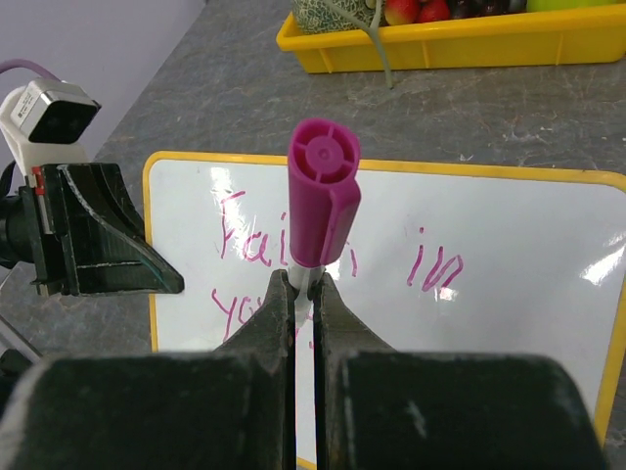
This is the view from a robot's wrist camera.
The camera is separated from pixel (595, 110) by 0.334 metres.
Measured from the camera, pixel (82, 54) sits behind pixel (189, 328) by 0.367 metres.
Looking through the camera, pixel (270, 71) is about 0.557 metres away.
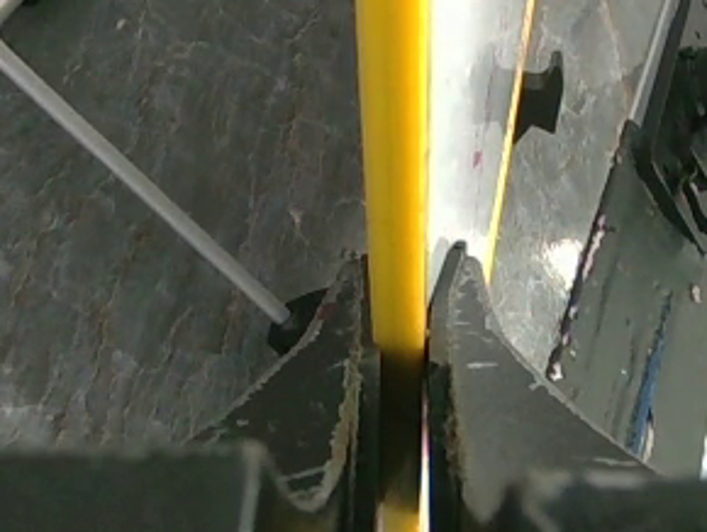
The camera is separated from pixel (227, 298) by 0.258 metres.
Measured from the camera, pixel (232, 396) sits behind pixel (481, 333) by 0.140 metres.
Looking through the camera, pixel (86, 418) is about 0.221 metres away.
